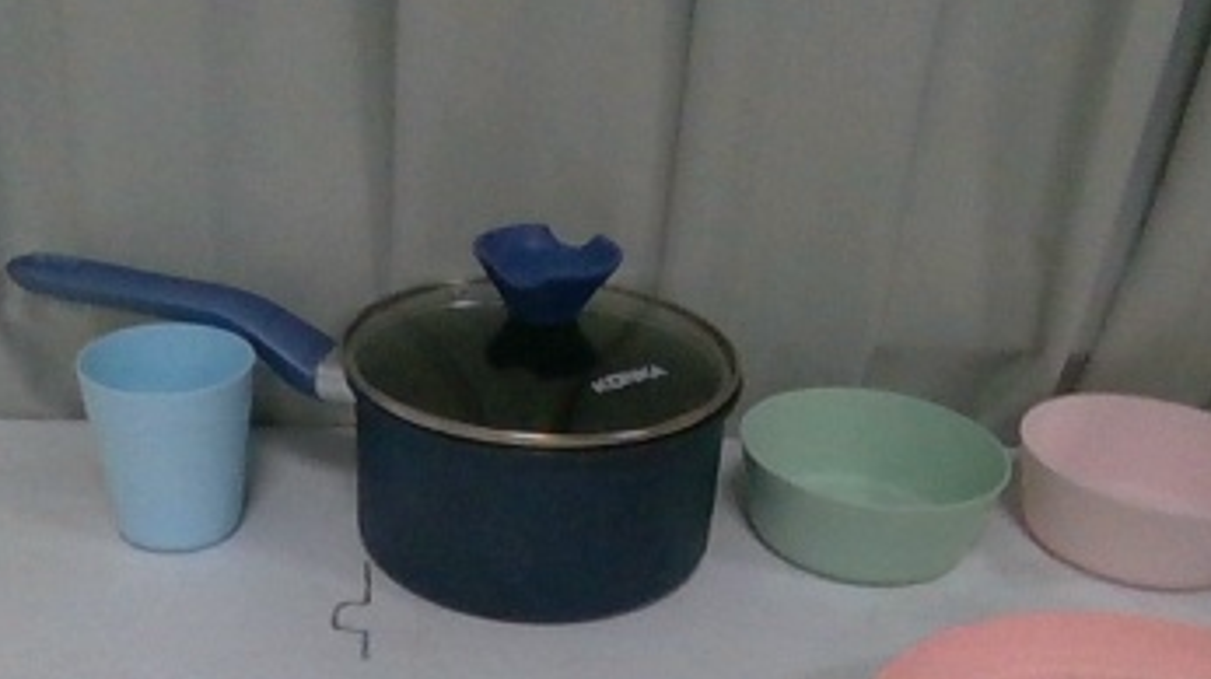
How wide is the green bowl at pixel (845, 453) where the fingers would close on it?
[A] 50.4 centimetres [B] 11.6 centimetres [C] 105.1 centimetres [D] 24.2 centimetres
B
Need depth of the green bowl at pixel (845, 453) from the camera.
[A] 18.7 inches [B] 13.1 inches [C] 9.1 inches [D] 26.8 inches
D
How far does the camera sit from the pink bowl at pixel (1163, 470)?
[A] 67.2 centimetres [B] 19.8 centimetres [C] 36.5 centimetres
A
